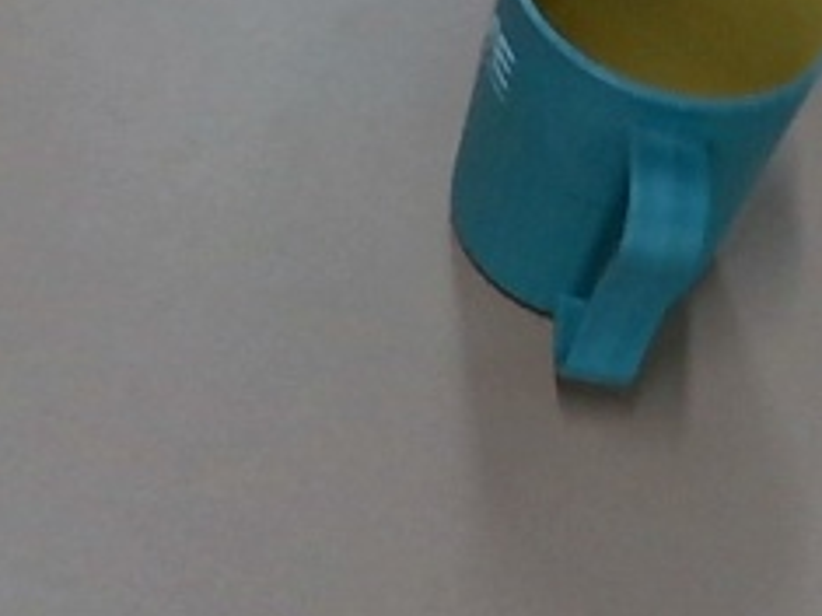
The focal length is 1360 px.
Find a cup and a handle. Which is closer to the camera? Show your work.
Cup: at (669, 12), depth ~ 36.2 cm
Handle: at (610, 327), depth ~ 32.2 cm
Depths: 32.2 < 36.2
Closer to the camera: handle
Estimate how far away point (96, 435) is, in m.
0.332
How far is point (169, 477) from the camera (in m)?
0.328
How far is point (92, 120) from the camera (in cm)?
39.2
